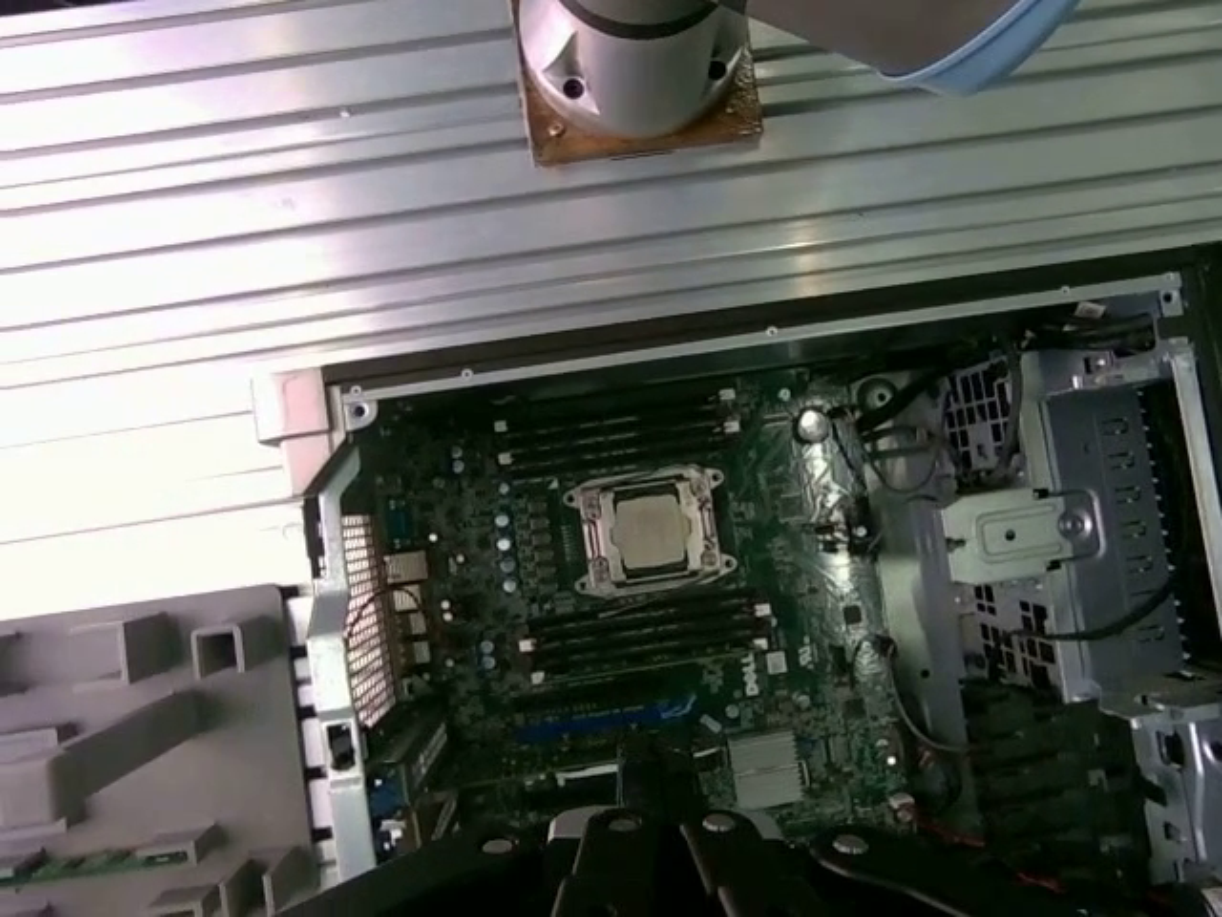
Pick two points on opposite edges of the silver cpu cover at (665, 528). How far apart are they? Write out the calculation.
Actual size ≈ 8.3 cm
Endpoints: (585, 541), (715, 520)
Size in pixels = √((715 - 585)² + (541 - 520)²) = 132 px
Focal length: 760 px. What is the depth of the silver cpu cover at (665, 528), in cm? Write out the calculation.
Depth = focal length × actual size / size in pixels = 760 × 8.3 / 132 = 47.8 cm
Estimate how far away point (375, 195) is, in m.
0.52
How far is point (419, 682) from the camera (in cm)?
46.8
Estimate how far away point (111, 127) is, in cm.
51.3
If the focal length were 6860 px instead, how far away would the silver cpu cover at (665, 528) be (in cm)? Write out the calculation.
Depth = focal length × actual size / size in pixels = 6860 × 8.3 / 132 = 431.3 cm
